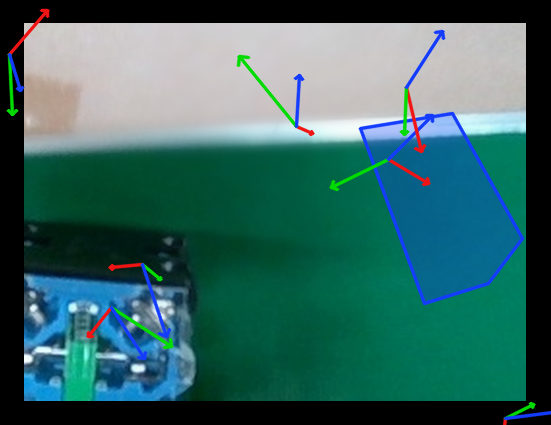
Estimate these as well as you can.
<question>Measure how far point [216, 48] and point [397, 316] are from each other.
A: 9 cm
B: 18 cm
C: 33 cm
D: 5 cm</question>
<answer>A</answer>
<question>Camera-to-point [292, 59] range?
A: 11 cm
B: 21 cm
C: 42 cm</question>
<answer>B</answer>
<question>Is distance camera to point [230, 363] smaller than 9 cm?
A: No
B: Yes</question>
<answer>A</answer>
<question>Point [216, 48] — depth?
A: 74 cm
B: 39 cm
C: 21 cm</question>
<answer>C</answer>
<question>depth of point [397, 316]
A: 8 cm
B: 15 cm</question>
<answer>B</answer>
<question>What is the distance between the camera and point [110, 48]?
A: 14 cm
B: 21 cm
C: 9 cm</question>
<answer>B</answer>
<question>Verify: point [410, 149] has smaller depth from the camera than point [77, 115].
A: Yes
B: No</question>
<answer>A</answer>
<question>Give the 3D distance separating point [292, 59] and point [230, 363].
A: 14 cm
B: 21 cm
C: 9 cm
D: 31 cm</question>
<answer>C</answer>
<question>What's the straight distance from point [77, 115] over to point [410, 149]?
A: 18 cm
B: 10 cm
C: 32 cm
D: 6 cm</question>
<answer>B</answer>
